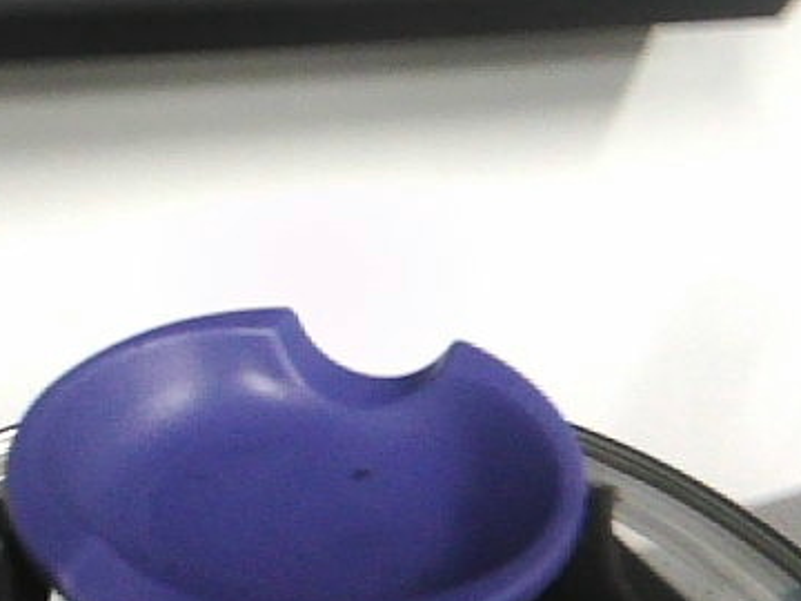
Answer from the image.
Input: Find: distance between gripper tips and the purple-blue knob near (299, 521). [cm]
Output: 0.6 centimeters.
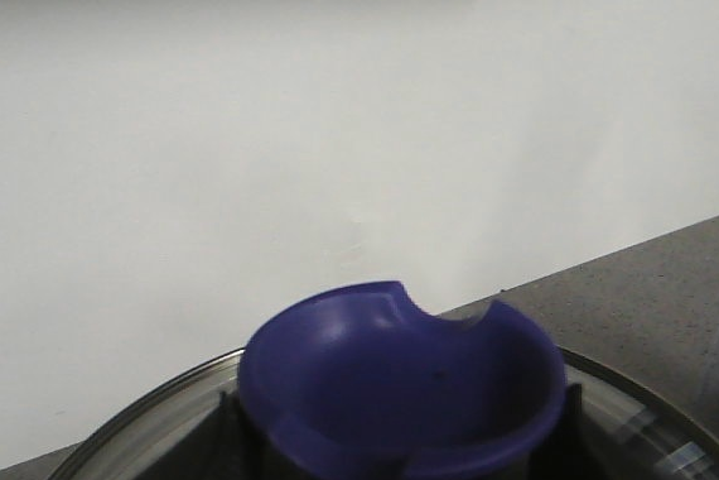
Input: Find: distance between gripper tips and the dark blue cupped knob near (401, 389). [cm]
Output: 0.8 centimeters.
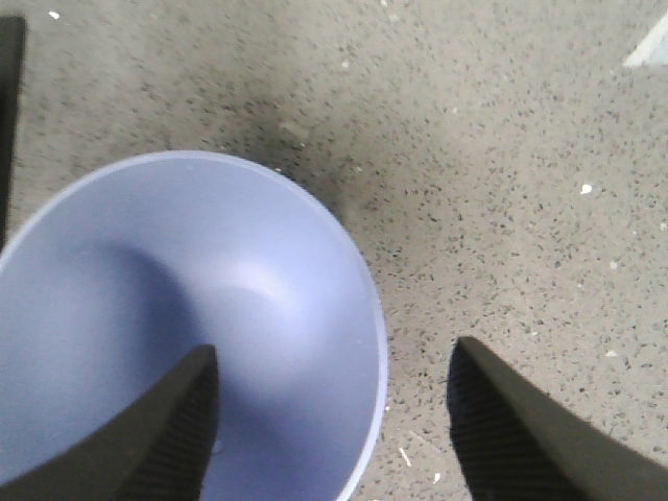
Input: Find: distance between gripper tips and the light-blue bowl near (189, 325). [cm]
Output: 14.5 centimeters.
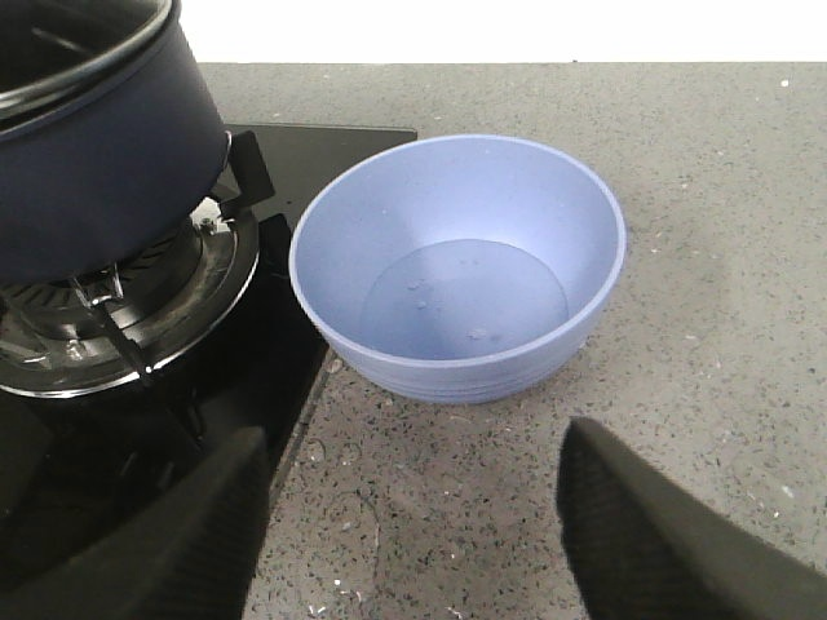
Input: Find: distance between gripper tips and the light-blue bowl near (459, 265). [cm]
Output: 23.5 centimeters.
